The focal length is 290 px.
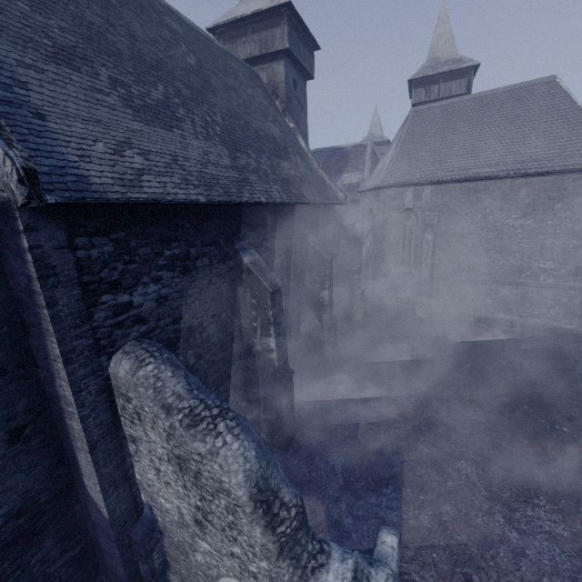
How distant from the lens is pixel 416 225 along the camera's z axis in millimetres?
16828

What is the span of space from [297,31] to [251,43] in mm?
2451

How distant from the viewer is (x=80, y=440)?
14.3 feet

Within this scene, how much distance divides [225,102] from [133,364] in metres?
8.92

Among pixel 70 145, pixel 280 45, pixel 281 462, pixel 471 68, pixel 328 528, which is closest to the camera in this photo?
pixel 70 145

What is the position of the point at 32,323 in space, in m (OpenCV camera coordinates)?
(-3.53, 0.44, 3.97)

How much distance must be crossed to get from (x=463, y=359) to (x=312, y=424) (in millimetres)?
7650

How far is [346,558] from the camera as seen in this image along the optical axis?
406 cm

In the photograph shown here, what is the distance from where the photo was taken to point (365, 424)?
30.3ft

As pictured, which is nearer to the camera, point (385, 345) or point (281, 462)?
point (281, 462)

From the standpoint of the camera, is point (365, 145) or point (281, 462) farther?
point (365, 145)

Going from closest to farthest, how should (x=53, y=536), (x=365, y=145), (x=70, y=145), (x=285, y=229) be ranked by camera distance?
(x=70, y=145), (x=53, y=536), (x=285, y=229), (x=365, y=145)

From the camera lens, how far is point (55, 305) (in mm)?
3842

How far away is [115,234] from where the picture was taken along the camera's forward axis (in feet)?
14.9

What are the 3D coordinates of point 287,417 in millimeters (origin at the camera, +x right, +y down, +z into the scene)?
(-90, 3573, 8195)

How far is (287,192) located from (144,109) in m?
4.52

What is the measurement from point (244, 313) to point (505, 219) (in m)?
14.2

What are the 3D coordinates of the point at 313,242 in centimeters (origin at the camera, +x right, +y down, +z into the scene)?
(84, -183, 1096)

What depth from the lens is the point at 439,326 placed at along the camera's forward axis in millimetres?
16172

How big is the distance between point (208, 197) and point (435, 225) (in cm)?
1362

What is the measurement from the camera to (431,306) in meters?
17.2

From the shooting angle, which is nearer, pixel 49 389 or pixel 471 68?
pixel 49 389

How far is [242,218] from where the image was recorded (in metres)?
7.59
